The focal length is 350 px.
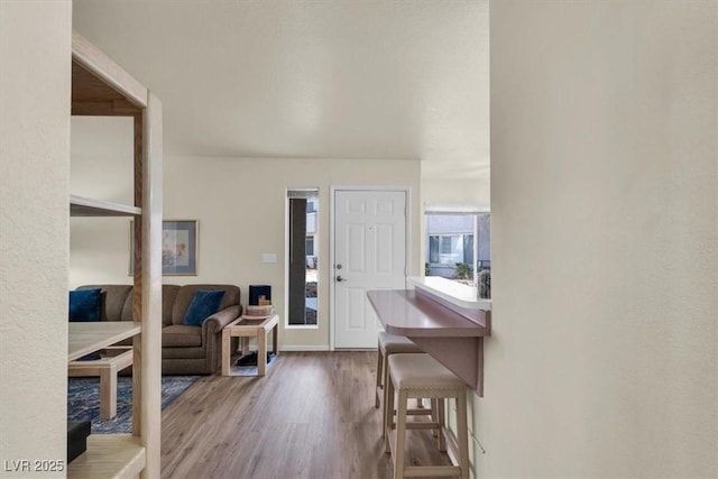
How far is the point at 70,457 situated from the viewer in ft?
3.12

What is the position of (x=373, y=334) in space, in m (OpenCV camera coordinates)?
(0.18, 1.21, 4.49)

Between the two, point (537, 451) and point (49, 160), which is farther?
point (537, 451)

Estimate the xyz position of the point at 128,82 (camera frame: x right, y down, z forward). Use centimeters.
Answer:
(-68, -47, 105)

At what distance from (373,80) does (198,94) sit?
1328 mm

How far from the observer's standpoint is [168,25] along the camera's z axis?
72.0 inches

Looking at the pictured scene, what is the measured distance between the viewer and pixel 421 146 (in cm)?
397

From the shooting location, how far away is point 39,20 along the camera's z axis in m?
0.58

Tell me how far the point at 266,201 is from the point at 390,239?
1650 mm

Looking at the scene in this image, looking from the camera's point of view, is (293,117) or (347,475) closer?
(347,475)

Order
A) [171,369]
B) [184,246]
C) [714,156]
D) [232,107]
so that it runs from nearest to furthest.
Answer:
[714,156]
[232,107]
[171,369]
[184,246]

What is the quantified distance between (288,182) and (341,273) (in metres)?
1.33

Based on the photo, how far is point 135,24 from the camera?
1812 millimetres

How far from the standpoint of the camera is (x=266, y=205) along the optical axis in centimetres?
447

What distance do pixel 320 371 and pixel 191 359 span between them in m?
1.33

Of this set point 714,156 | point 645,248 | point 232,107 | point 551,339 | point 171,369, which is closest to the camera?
point 714,156

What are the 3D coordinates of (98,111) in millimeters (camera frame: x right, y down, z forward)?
(-860, -422, 1167)

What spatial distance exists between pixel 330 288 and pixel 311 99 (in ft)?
7.99

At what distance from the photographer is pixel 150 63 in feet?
7.21

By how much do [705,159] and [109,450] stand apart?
161 cm

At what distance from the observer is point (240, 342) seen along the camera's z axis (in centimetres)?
431

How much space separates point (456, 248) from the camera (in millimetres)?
7281

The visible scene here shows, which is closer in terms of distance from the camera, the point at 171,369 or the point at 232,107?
the point at 232,107
